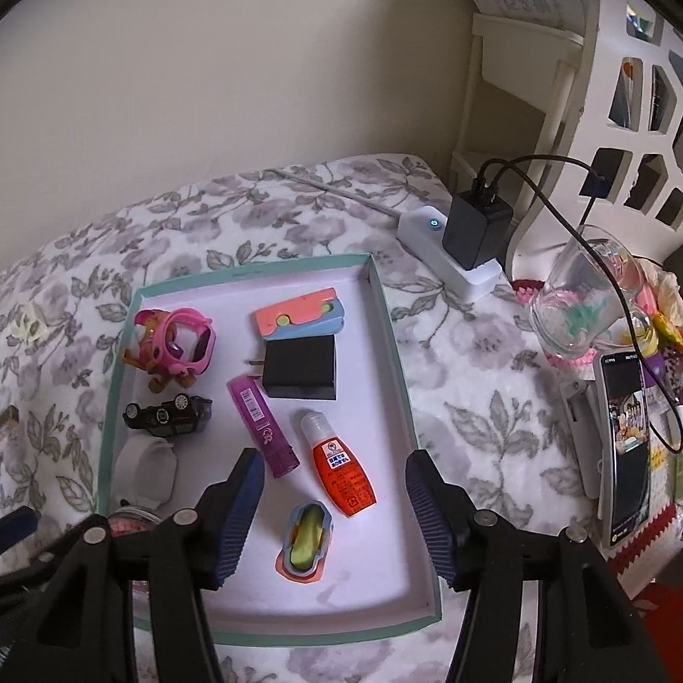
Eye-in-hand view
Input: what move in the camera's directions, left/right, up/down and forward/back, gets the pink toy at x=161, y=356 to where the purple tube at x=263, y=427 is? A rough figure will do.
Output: 7 cm to the right, then 5 cm down, then 1 cm forward
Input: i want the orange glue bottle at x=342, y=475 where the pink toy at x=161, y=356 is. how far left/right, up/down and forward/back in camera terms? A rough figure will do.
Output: 13 cm to the left, then 8 cm up, then 1 cm forward
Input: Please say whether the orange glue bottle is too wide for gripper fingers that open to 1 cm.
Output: yes
